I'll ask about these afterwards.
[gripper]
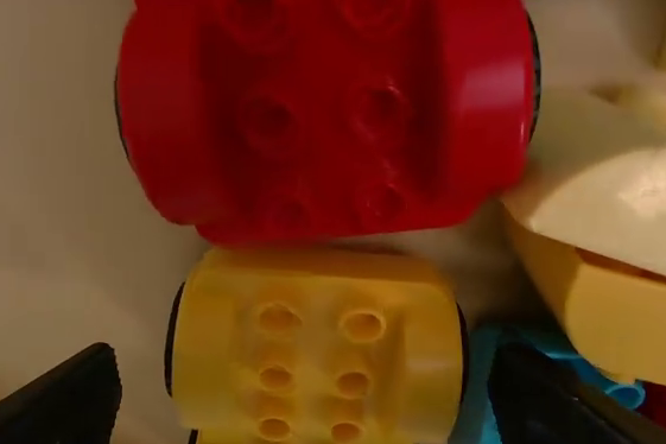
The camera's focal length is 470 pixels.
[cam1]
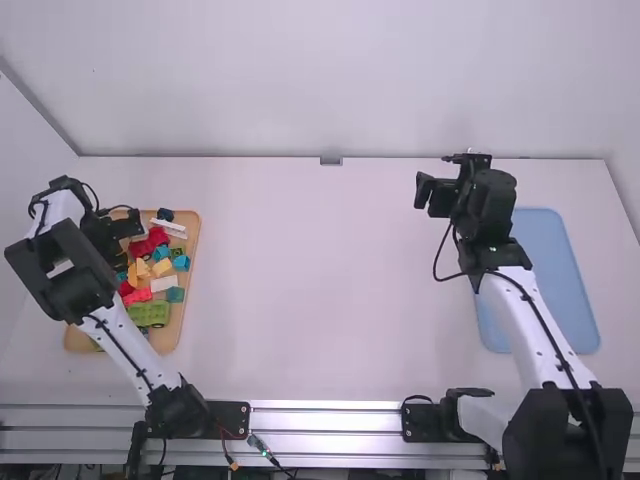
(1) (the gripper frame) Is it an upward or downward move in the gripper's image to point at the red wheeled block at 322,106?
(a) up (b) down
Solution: (a) up
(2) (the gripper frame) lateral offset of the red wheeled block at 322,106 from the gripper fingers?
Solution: right by 0.1 in
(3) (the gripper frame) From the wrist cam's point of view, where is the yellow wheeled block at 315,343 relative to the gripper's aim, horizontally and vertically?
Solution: right by 0.1 in, up by 0.3 in
